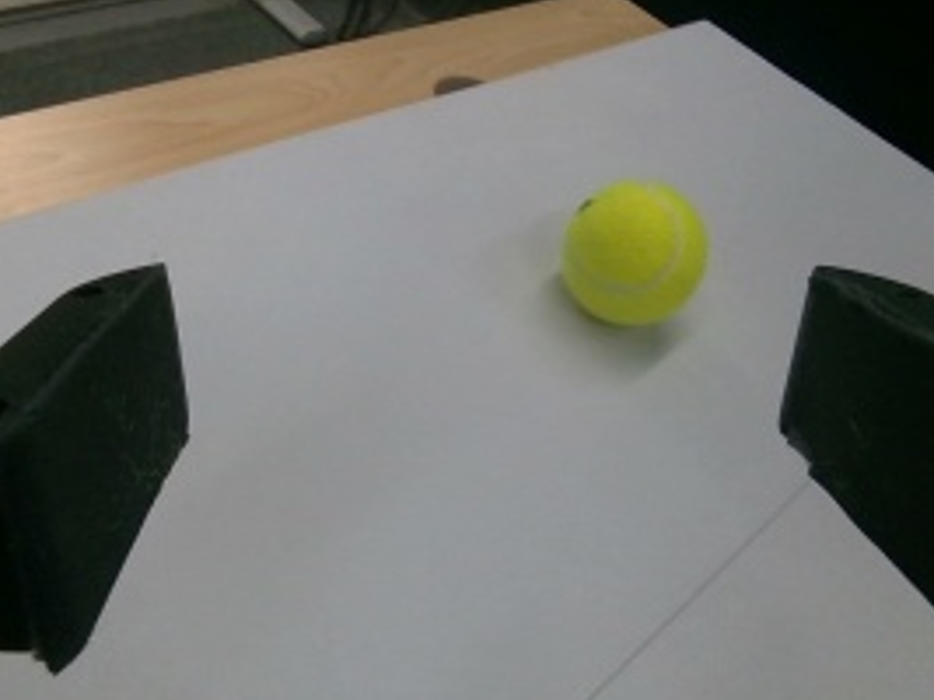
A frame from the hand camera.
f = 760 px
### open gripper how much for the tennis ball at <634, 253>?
Around 6.1 cm across.

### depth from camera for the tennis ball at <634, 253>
32.5 cm, roughly.

